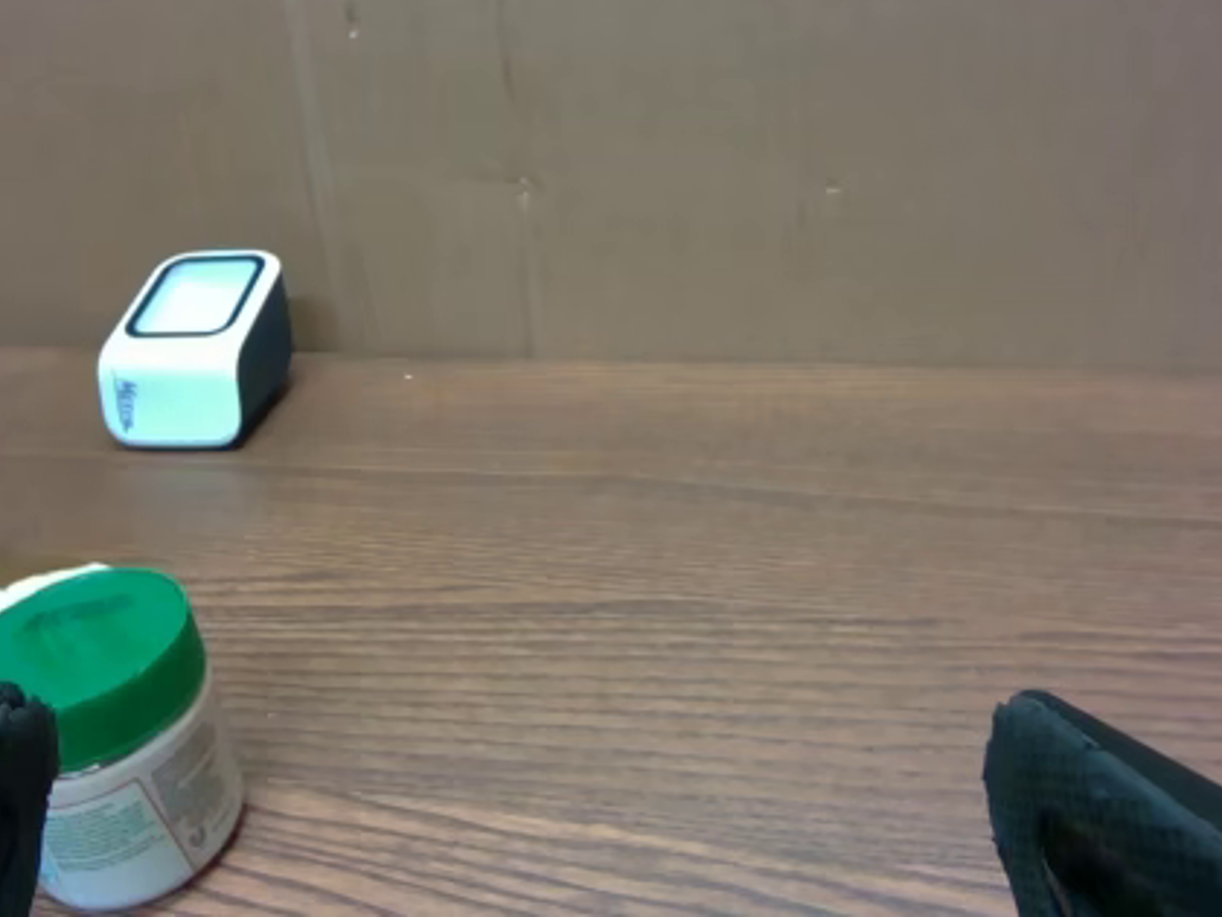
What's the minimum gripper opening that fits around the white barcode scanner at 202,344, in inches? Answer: I'd put it at 4.4 in.
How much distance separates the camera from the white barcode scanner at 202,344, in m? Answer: Somewhere near 0.552 m.
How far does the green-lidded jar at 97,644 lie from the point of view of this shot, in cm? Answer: Depth: 27.5 cm.
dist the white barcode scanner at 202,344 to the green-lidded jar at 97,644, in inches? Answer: I get 11.9 in.
